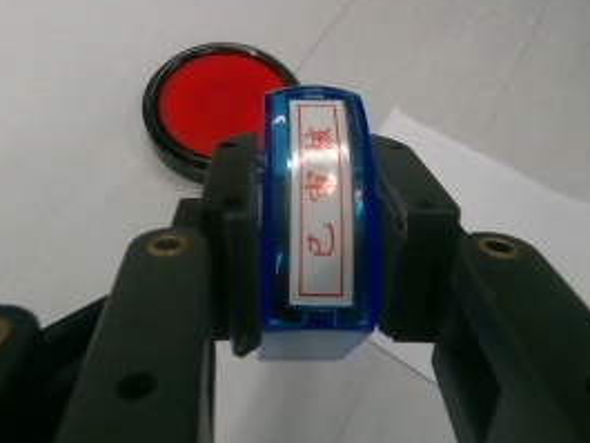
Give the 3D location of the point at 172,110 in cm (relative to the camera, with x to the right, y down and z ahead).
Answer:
(-5.1, -4.6, 19.8)

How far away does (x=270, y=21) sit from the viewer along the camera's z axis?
0.798ft

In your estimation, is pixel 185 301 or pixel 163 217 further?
pixel 163 217

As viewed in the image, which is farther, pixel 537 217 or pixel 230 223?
pixel 537 217

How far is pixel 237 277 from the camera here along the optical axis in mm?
89

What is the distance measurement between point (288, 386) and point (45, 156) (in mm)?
134

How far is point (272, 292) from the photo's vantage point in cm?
9.5

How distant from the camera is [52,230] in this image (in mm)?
181

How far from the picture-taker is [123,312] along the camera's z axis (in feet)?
0.208

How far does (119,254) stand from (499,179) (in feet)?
0.537

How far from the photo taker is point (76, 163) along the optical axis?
0.639 ft

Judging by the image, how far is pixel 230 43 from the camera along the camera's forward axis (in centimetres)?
21.6

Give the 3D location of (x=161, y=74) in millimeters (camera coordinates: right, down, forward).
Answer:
(-57, -63, 204)

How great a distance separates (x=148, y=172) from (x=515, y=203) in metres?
0.157

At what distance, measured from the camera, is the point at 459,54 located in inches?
9.77

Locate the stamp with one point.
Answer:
(317, 221)

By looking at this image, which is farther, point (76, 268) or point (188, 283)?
point (76, 268)
